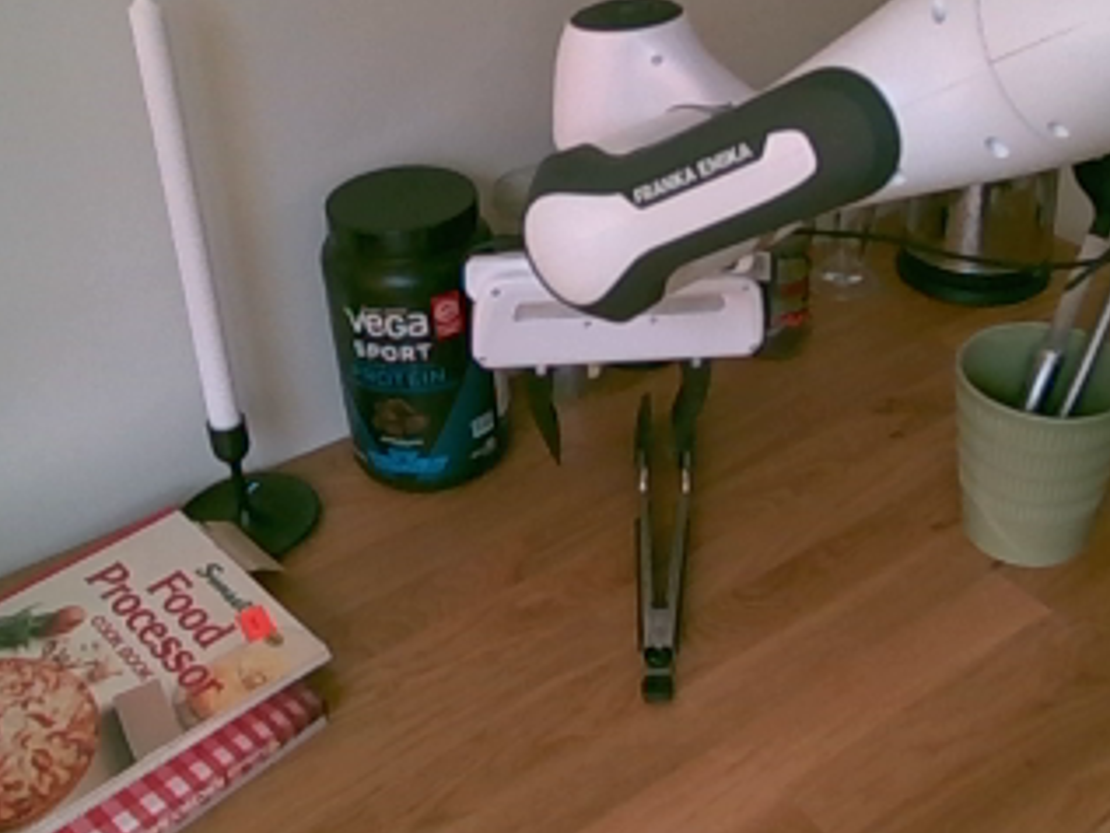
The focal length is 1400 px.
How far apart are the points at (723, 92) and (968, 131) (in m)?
0.22
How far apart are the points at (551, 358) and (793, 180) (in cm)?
35.3
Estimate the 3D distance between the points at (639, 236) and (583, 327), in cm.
23.7
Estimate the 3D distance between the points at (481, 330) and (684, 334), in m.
0.14
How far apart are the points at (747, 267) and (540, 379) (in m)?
0.17
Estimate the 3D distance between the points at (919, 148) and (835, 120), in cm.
3.9
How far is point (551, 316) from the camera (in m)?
0.94
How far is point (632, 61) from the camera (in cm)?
80.7
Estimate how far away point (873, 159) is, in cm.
61.3
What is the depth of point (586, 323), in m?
0.94
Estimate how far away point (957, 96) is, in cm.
59.7
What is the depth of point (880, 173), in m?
0.62
